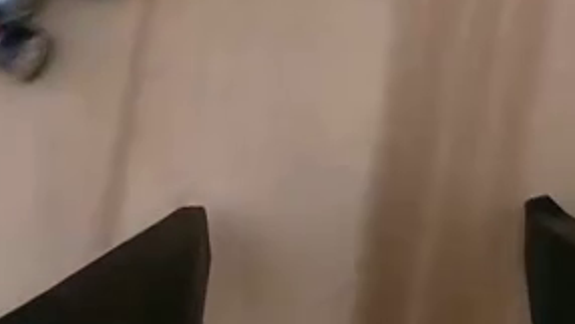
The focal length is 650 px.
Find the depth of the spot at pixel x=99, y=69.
12.3 centimeters
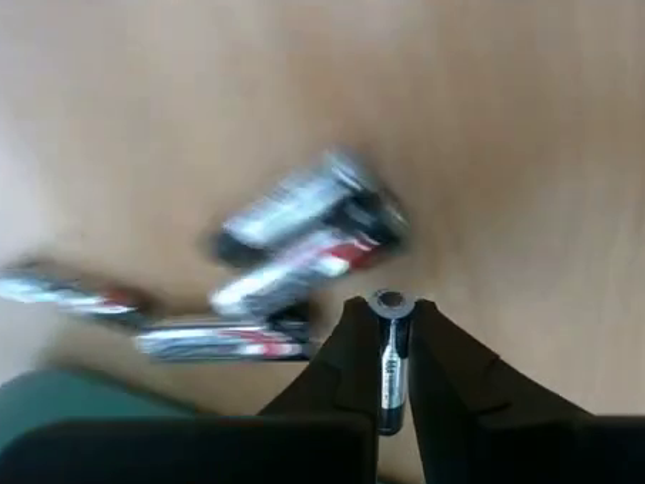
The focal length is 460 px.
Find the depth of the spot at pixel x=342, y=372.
7.0 centimeters
